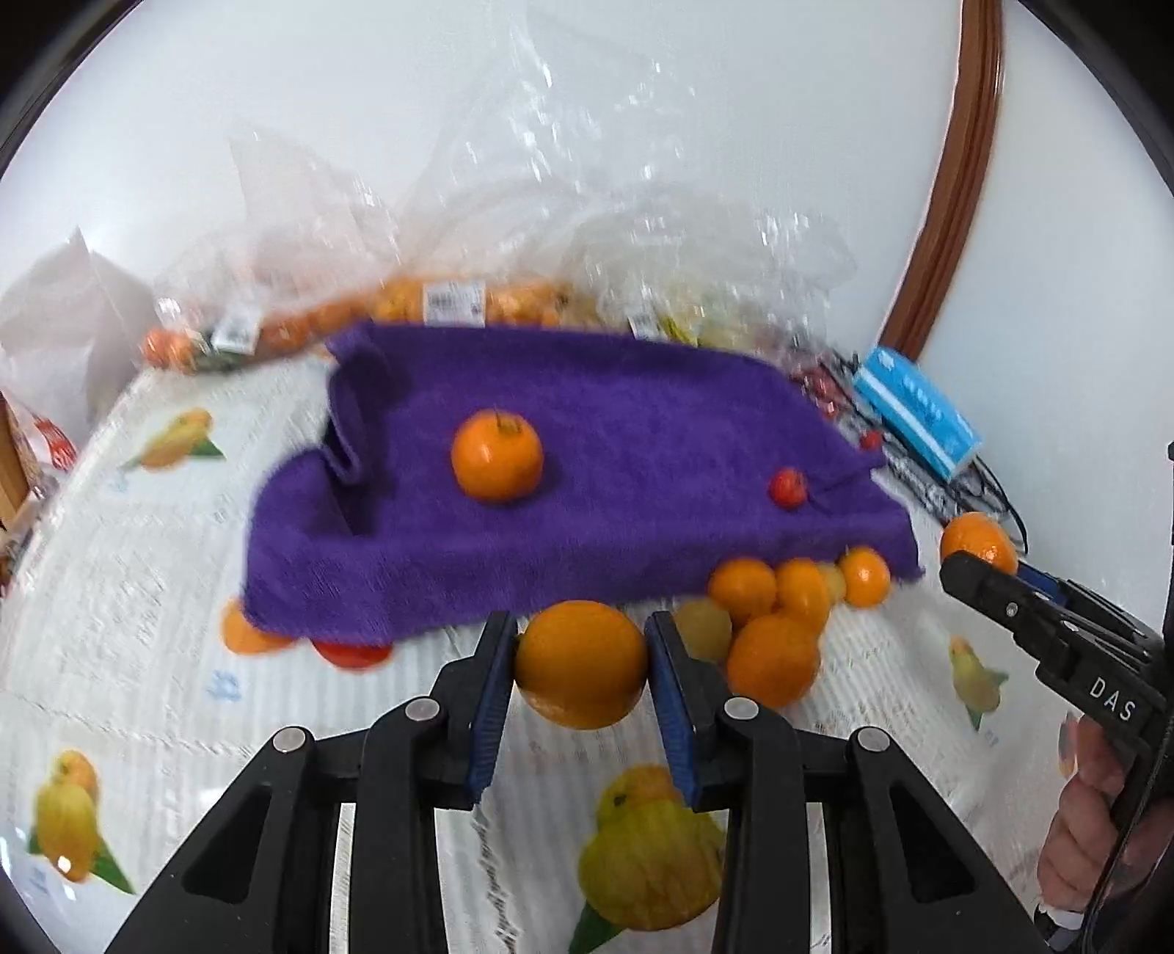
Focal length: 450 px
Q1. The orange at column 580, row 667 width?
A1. 3.1cm

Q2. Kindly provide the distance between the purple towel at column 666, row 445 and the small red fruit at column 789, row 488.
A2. 8.5cm

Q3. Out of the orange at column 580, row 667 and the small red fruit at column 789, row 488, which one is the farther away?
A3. The small red fruit

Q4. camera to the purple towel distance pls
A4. 29.0cm

